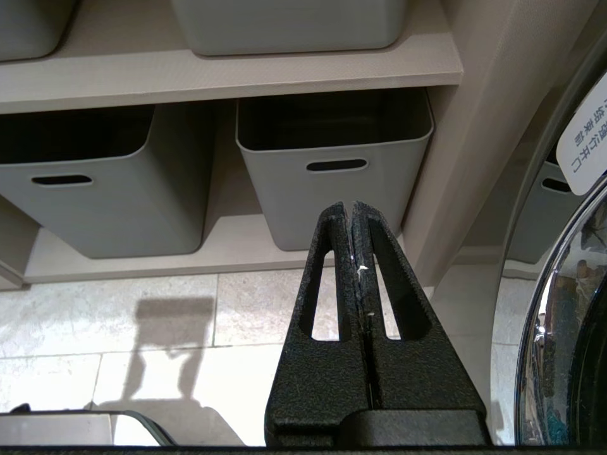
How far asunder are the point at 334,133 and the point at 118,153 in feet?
1.499

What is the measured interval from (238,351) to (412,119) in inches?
19.77

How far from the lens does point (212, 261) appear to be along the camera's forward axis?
80.6 cm

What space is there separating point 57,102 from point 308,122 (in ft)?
1.685

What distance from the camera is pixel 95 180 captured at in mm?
581

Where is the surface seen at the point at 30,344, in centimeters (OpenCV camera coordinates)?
(-51.5, 22.0, 78.1)

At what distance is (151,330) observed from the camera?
780mm

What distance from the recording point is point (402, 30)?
1.414ft

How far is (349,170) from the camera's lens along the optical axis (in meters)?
0.564

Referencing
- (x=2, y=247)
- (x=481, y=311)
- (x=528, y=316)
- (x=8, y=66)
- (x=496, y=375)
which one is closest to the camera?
(x=528, y=316)

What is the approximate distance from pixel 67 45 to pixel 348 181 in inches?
15.15

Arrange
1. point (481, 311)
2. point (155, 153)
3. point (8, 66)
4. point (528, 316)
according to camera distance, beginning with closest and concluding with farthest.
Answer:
point (528, 316) → point (481, 311) → point (8, 66) → point (155, 153)

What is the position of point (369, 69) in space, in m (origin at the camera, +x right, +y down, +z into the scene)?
(0.070, -0.168, 0.433)

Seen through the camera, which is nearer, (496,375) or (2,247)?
(496,375)

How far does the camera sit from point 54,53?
0.475 metres

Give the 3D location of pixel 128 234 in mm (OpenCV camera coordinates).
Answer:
(-306, 12, 728)

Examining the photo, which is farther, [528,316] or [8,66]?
[8,66]

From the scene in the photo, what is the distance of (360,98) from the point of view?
0.846 meters

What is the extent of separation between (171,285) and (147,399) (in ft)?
0.688

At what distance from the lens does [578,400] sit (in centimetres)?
28.6

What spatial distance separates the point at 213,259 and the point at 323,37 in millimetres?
503

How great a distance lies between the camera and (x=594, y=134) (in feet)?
0.722
